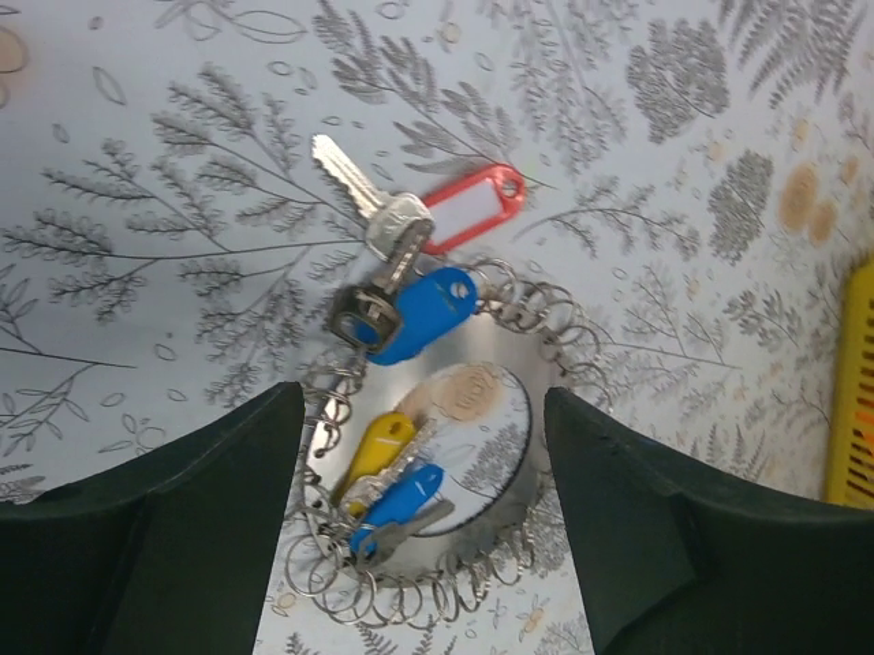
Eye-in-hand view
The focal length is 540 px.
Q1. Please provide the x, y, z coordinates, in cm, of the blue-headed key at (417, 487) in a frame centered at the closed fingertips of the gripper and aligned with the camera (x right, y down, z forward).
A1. (-0.2, 4.7, 7.4)

